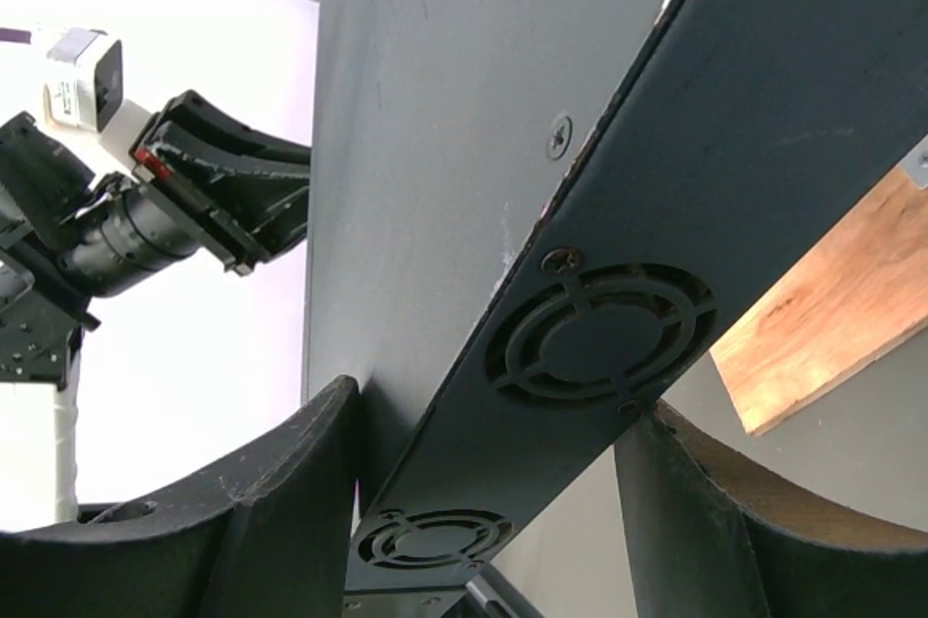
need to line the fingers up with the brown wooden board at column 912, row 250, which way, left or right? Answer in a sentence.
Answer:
To line up with the brown wooden board at column 912, row 250, the gripper must shift right.
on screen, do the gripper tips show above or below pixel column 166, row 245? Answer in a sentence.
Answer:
In the image, the gripper tips are below pixel column 166, row 245.
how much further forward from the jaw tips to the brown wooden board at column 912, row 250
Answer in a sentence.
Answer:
The approach depth from the fingertips to the brown wooden board at column 912, row 250 is about 157 mm.
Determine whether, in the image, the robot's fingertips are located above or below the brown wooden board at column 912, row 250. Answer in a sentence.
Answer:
The robot's fingertips appear below the brown wooden board at column 912, row 250 in the image.
